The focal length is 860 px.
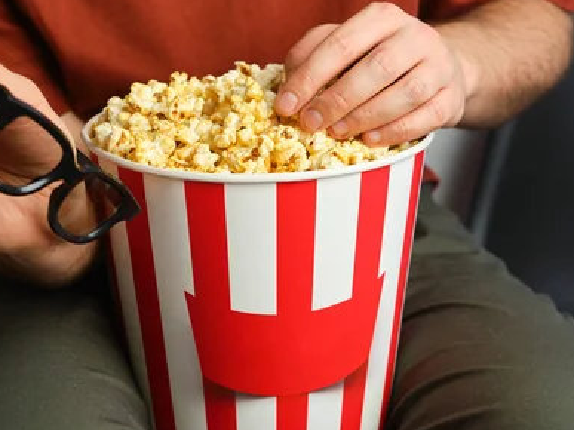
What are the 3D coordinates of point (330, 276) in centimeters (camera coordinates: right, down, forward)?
(3, 5, 66)

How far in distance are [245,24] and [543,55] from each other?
0.37 meters

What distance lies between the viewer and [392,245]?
0.70 metres

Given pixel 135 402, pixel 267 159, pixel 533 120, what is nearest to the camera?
pixel 267 159

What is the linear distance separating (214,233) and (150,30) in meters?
0.31

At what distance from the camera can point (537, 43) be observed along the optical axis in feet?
3.32

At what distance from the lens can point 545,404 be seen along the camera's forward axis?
2.28 ft

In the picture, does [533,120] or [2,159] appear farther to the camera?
[533,120]

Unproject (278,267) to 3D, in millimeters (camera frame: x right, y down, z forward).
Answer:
(-7, 39, 645)

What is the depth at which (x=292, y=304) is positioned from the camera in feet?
2.17

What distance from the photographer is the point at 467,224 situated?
1196 mm

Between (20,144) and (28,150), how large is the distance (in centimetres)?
1

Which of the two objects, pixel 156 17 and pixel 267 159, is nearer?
pixel 267 159

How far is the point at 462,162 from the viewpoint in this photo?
52.7 inches

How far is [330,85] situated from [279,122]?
0.17 feet

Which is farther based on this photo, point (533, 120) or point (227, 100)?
point (533, 120)

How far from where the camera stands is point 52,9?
0.83 meters

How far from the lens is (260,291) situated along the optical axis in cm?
65

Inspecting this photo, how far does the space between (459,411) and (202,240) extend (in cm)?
26

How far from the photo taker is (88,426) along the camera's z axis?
0.66 meters

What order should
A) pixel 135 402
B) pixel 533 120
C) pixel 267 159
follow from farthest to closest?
pixel 533 120
pixel 135 402
pixel 267 159

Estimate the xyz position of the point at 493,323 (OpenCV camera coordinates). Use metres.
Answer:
(0.19, 0.10, 0.80)

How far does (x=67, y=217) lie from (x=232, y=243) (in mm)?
182
